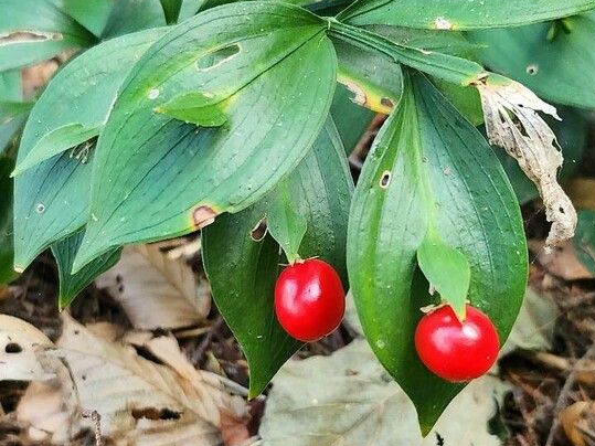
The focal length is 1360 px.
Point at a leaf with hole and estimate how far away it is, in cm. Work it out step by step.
Location: (417, 203)
Edge pixels: (424, 428), (437, 91)
Apparent span = √((437 − 424)² + (428 − 91)²) = 337 px
Real span ≈ 5.6 cm
Depth = focal length × real span / apparent span = 1360 × 5.6 / 337 = 22.6 cm
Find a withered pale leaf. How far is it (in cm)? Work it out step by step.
Location: (144, 399)
Edge pixels: (57, 343), (216, 445)
Apparent span = √((216 − 57)² + (445 − 343)²) = 189 px
Real span ≈ 4.0 cm
Depth = focal length × real span / apparent span = 1360 × 4.0 / 189 = 28.8 cm
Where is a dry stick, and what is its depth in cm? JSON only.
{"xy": [564, 402], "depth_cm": 28.9}
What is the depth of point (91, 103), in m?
0.239
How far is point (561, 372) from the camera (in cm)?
29.7
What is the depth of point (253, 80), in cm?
22.0
